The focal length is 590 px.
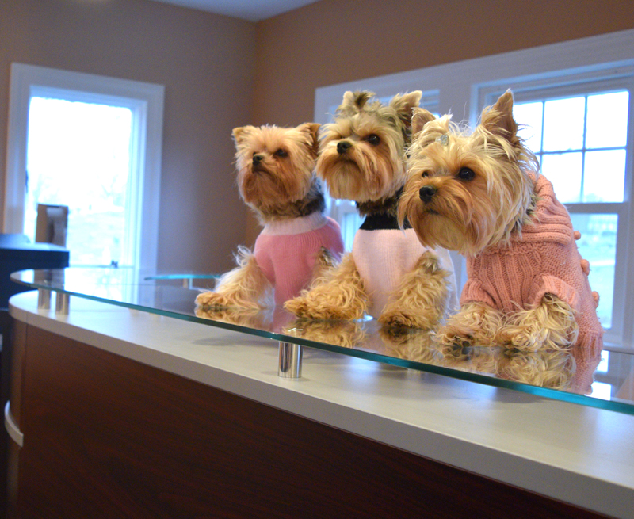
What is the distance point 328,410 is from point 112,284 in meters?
0.85

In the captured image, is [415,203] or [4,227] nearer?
[415,203]

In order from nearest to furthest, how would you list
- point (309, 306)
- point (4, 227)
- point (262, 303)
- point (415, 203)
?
point (415, 203)
point (309, 306)
point (262, 303)
point (4, 227)

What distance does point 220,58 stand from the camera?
15.9ft

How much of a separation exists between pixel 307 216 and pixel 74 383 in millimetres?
641

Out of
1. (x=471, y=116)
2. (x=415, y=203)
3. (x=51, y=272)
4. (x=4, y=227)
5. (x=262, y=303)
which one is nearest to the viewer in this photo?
(x=415, y=203)

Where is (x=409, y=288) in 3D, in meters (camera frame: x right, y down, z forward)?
(0.17, 0.05, 1.07)

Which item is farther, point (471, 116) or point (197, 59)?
point (197, 59)

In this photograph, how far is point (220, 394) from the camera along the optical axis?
932 mm

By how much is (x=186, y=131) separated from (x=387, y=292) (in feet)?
13.1

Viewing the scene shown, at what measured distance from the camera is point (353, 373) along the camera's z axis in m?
0.94

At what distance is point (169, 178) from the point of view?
15.6ft

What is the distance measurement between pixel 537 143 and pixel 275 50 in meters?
2.39

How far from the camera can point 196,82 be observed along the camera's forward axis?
4.75 metres

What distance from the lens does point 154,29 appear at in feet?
14.8

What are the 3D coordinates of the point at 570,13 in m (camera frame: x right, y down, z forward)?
(1.32, -1.28, 3.08)

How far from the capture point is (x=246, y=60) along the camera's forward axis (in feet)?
16.4

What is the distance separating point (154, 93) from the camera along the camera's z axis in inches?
179

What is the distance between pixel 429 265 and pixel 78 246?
3941 mm

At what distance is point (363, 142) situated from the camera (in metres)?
1.13

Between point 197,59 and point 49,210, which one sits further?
point 197,59

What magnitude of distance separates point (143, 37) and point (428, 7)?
214 centimetres

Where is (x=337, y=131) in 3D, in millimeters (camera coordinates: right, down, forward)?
(40, -254, 1186)
